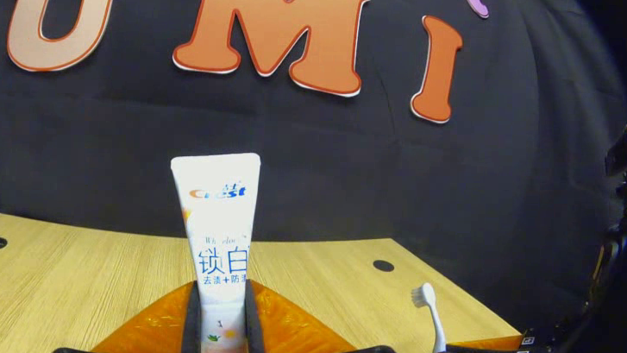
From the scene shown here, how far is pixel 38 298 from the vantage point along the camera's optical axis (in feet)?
0.71

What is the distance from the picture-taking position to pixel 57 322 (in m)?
0.20

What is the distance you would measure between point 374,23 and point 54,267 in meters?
0.86

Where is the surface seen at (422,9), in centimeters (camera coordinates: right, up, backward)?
(31.7, 44.7, -53.1)

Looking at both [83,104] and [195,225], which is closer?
[195,225]

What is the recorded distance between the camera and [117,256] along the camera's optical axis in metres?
0.41

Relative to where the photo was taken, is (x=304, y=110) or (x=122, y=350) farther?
(x=304, y=110)

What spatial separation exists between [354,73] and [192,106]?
0.35 meters

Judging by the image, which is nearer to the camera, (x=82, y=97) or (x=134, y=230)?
(x=82, y=97)

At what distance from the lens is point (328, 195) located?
0.66 metres

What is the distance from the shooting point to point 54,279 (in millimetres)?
274

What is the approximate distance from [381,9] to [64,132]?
76.2cm

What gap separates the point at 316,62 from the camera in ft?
1.71

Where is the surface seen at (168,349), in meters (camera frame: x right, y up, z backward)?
(-0.046, -0.073, -0.072)

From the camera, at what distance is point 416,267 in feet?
2.20

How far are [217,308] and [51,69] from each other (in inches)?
23.12

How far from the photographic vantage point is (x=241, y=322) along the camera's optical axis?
12.0 cm

